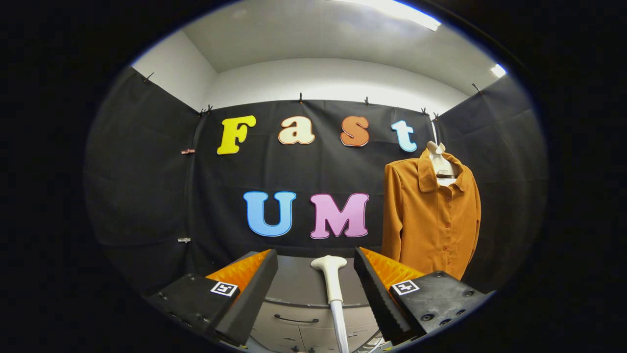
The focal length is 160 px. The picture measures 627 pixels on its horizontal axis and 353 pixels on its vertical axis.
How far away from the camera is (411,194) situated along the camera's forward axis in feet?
1.446

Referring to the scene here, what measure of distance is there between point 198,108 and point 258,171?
3.621 feet

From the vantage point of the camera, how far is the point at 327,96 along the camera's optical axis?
1133mm

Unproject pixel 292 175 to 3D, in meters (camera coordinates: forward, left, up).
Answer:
(1.012, 0.155, 0.053)

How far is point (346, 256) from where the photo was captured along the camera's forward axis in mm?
928

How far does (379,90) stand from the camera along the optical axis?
46.11 inches

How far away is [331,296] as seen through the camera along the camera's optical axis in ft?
0.949

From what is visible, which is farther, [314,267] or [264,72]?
[264,72]

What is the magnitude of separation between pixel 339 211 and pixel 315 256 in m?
0.373

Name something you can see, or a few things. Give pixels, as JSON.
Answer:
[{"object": "black cloth wall", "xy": [147, 196]}]

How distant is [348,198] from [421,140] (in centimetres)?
85.0

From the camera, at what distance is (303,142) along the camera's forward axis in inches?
41.15

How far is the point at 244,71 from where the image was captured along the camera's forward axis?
118.8 centimetres

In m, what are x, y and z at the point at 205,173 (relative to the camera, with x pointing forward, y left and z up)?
(0.964, 0.803, 0.081)

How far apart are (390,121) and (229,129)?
1251 mm

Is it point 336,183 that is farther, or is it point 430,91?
point 430,91

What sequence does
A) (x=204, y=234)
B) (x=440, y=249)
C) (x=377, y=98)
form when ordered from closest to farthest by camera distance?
(x=440, y=249) → (x=204, y=234) → (x=377, y=98)

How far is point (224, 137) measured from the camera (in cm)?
100.8
